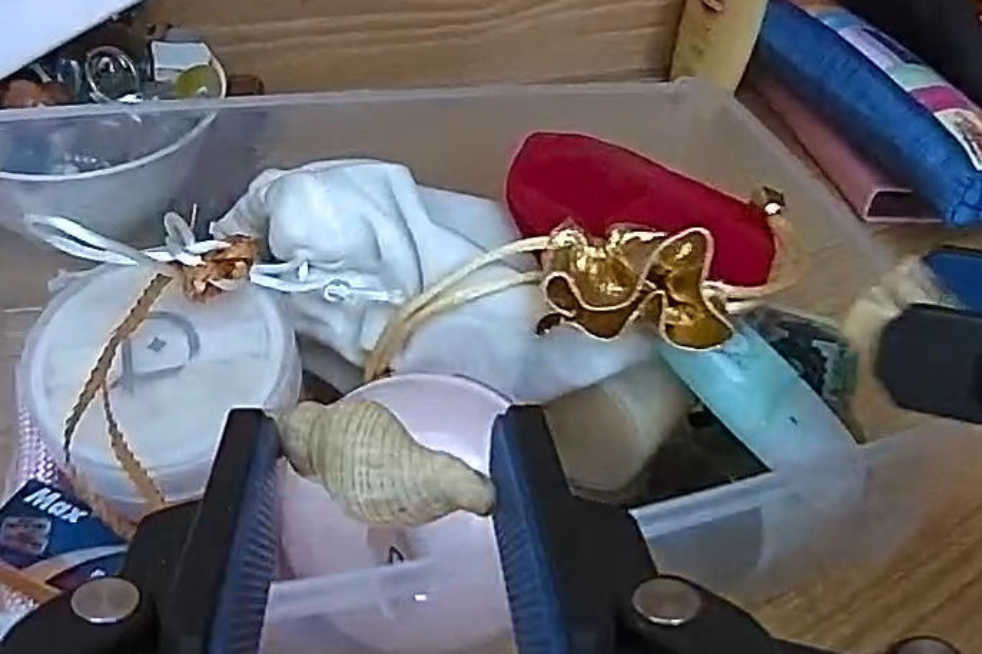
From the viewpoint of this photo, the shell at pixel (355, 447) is 5 inches away.
